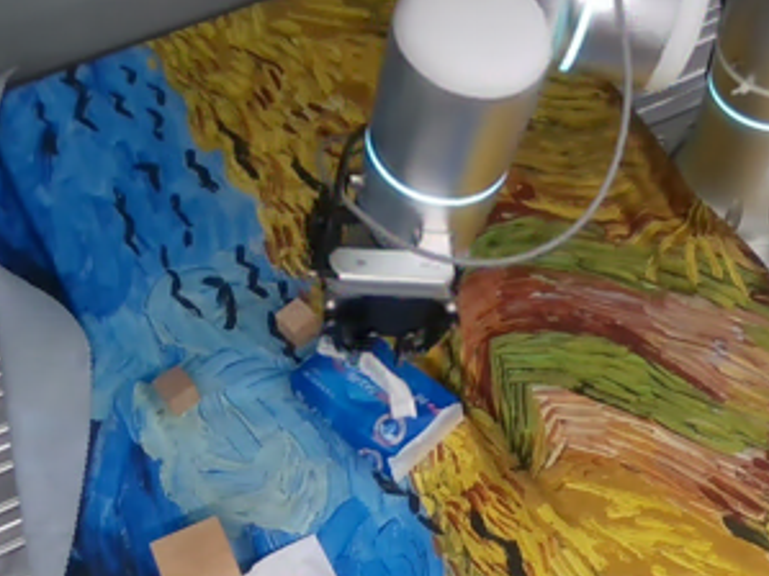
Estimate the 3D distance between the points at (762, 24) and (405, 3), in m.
0.463
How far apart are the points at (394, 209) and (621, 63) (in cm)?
18.1
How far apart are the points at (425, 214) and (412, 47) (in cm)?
14.3
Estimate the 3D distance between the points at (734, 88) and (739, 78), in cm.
1.5
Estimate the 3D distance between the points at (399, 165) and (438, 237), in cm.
7.4
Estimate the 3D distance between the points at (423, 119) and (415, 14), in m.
0.071
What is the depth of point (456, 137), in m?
0.718
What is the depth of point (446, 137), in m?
0.719
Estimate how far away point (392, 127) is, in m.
0.740
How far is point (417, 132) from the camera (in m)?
0.725
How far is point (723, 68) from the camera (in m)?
1.093
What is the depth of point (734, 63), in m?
1.072
